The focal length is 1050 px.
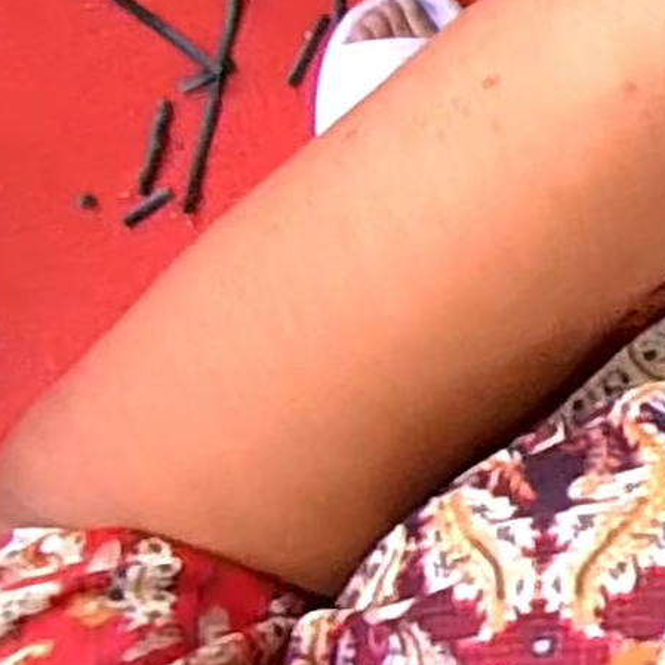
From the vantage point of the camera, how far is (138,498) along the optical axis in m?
0.222

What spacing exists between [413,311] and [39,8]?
1.956ft

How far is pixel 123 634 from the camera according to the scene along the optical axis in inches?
7.87

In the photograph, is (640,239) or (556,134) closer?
(556,134)

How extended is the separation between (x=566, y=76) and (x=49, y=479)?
0.466ft

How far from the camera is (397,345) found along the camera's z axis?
7.84 inches

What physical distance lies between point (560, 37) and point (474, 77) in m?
0.017

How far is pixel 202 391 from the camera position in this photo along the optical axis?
212mm

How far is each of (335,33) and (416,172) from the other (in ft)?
1.787

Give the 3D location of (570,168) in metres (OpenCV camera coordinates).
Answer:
(0.040, -0.027, 0.172)

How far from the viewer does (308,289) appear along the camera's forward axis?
19.8 cm

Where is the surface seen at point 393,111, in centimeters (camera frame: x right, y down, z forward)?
(1.1, -4.1, 19.0)

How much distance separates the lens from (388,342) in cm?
19.9

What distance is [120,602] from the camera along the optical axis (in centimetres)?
21.1

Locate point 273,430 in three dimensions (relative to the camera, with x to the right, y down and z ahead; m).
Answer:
(-0.012, 0.019, 0.210)

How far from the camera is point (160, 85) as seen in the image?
72.4cm

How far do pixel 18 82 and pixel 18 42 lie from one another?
0.091 feet

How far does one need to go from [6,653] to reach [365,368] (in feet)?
0.274

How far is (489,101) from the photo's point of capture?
0.174 meters
